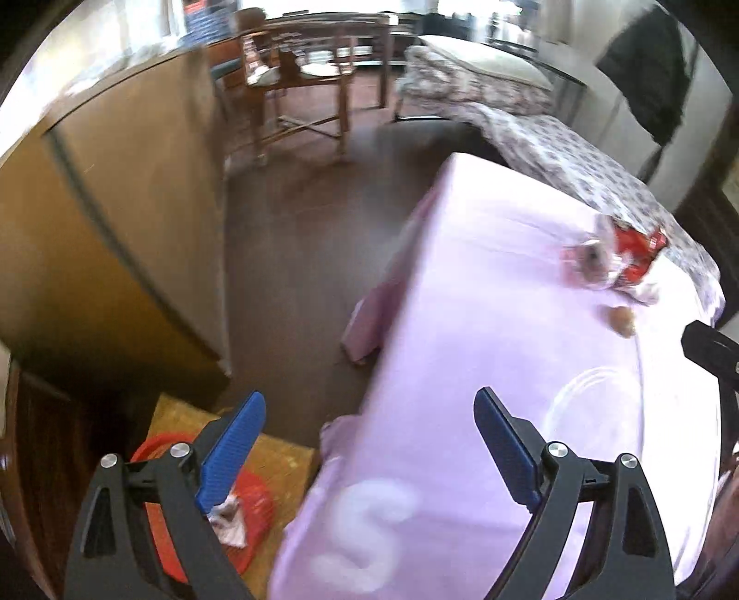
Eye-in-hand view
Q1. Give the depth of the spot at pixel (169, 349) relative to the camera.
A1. The camera is 46.7 centimetres from the spot at pixel (169, 349).

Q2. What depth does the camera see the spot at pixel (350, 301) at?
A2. 80.1 centimetres, roughly.

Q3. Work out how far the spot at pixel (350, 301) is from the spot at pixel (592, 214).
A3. It comes to 63.8 centimetres.

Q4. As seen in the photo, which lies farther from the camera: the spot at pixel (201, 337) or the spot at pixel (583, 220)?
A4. I'd go with the spot at pixel (201, 337).

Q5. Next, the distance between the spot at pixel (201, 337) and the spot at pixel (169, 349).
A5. I'd say 7.6 centimetres.

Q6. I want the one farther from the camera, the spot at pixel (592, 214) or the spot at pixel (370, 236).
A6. The spot at pixel (370, 236) sits farther back.

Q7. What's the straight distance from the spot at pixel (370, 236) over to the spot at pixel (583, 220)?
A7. 73.3 centimetres or so.

